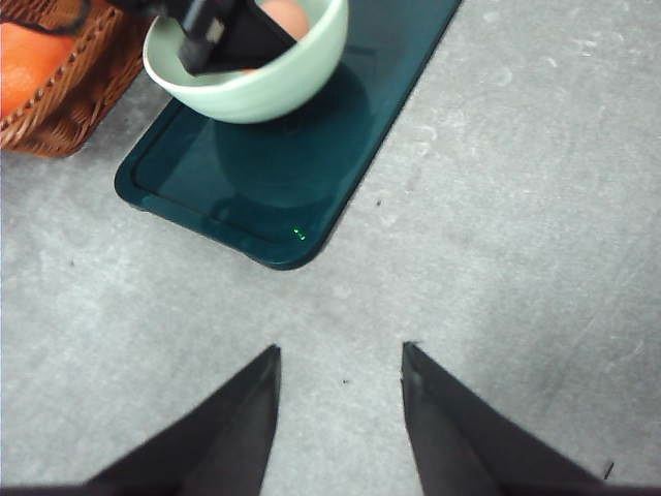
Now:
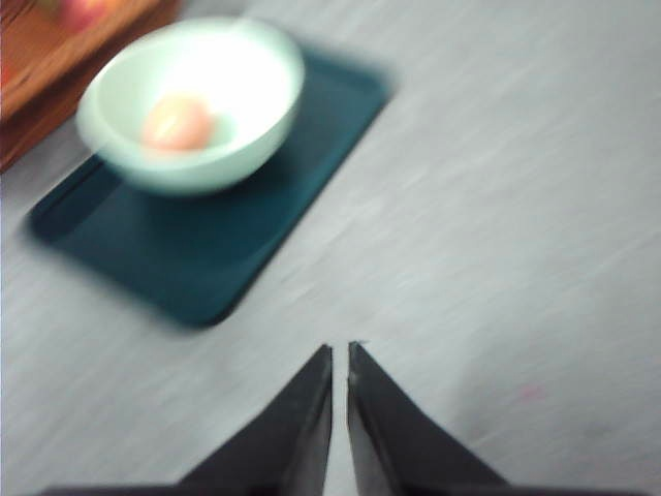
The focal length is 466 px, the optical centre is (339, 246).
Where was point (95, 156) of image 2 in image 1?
[174, 99]
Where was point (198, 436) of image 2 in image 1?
[305, 372]
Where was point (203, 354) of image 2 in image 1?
[300, 292]
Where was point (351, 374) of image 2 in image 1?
on the gripper
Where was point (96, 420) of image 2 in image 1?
[209, 360]
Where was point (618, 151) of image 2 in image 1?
out of view
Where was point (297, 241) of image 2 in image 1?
[384, 162]
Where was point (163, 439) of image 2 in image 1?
hidden
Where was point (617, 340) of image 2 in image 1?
out of view
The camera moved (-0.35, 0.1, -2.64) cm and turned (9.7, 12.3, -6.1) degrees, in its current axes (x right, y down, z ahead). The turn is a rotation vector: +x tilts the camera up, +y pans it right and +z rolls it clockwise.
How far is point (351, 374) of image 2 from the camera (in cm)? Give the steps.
Match in image 1: it moves with the camera, so can't triangulate
Depth ~ 10.6 cm
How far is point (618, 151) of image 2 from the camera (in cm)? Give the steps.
Match in image 1: out of view, so can't triangulate
Depth ~ 37.3 cm
